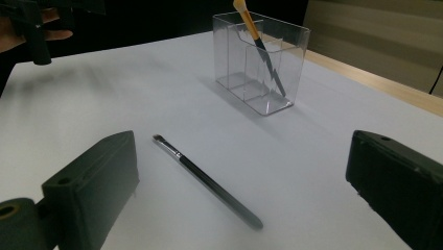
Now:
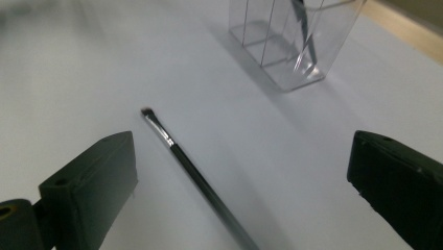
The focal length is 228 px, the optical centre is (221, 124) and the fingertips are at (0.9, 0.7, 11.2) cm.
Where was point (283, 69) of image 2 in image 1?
[260, 101]
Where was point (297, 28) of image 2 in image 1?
[265, 69]
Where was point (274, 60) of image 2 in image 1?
[253, 96]
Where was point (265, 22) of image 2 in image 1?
[243, 72]
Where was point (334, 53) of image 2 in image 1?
[296, 86]
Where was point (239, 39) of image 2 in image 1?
[224, 85]
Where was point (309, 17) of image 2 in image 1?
[272, 58]
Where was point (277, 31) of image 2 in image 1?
[252, 78]
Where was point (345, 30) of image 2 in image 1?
[300, 68]
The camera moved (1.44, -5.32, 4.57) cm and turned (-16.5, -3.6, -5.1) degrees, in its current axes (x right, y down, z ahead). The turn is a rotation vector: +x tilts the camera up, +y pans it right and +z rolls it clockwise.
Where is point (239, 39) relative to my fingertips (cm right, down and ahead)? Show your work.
Match in image 1: (224, 85)
Lens distortion: small
Corrected for the turn = (224, 85) rotated by (16.5, 3.6, 5.1) degrees = (246, 13)
Disparity in y = 13 - 39 = -26 px
Pixels from centre = 13 - 124 = -111 px
Depth = (focal length × move down - pixels from centre × move ahead) / disparity = (228 × (-5.32) - (-111) × 4.57) / (-26) = (-1212.96 - (-507.27)) / (-26) = -705.69 / (-26) = 27.1 cm
Right of the camera ≈ 2.2 cm
Down from the camera ≈ -10.2 cm
Offset = (right, down, depth) - fingertips = (2.2, -10.2, 27.1) - (0.9, 0.7, 11.2) = (1.3, -10.9, 15.9) cm
Would closing now pinch that exact spot? no
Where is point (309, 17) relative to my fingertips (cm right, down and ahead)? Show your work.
Match in image 1: (272, 58)
Lens distortion: small
Corrected for the turn = (272, 58) rotated by (16.5, 3.6, 5.1) degrees = (305, -17)
Disparity in y = -17 - 17 = -34 px
Pixels from centre = -17 - 124 = -141 px
Depth = (focal length × move down - pixels from centre × move ahead) / disparity = (228 × (-5.32) - (-141) × 4.57) / (-34) = (-1212.96 - (-644.37)) / (-34) = -568.59 / (-34) = 16.7 cm
Right of the camera = (x - centre x) × depth / focal length = (309 - 221) × 16.7 / 228 = 6.4 cm
Down from the camera = (y - centre y) × depth / focal length = (17 - 124) × 16.7 / 228 = -7.8 cm
Offset = (right, down, depth) - fingertips = (6.4, -7.8, 16.7) - (0.9, 0.7, 11.2) = (5.5, -8.5, 5.5) cm
Would closing now pinch that exact spot? no
